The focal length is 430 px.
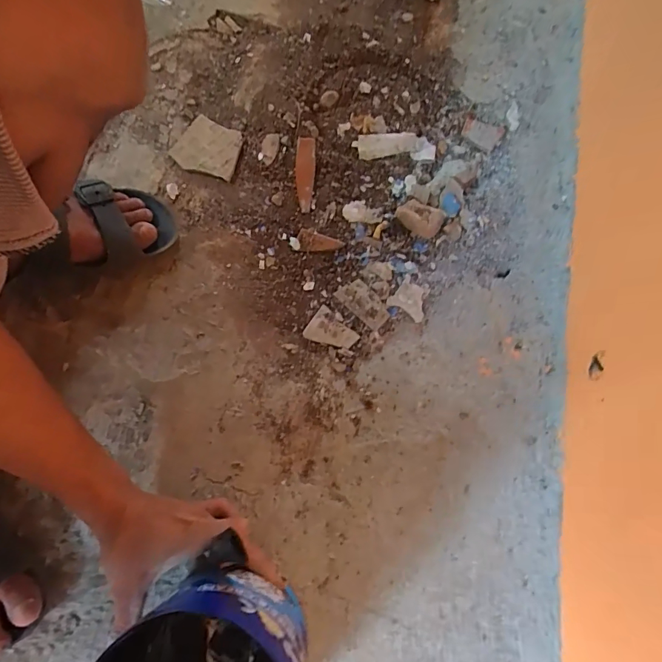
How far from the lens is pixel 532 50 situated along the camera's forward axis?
0.621 meters

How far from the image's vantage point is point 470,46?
0.614 m

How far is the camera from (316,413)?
19.13 inches

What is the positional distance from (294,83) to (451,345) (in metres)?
0.401

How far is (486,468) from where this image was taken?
479 mm

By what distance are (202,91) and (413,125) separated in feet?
0.949

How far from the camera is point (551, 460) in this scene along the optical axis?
0.481 m

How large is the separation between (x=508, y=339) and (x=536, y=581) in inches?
10.11

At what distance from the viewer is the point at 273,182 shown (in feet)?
1.823

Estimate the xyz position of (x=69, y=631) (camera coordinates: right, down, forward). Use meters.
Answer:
(-0.256, 0.295, 0.426)

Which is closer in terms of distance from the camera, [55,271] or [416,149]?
[55,271]

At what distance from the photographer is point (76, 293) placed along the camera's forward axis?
50.1 cm

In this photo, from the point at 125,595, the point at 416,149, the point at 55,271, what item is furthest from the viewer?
the point at 416,149

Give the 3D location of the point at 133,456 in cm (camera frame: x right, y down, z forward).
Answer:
(-21.2, 13.5, 46.7)

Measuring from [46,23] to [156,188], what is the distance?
1.330 feet

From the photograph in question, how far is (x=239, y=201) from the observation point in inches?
21.84

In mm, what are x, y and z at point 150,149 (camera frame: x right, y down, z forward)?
(-236, -238, 570)

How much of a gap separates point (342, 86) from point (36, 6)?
1.600 feet

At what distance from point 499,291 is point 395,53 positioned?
36.6cm

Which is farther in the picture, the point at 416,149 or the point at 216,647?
the point at 416,149

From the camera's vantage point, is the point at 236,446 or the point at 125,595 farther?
the point at 236,446

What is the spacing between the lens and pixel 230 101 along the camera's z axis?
0.586 m

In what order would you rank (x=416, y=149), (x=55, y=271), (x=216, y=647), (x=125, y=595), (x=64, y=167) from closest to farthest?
(x=64, y=167), (x=125, y=595), (x=216, y=647), (x=55, y=271), (x=416, y=149)
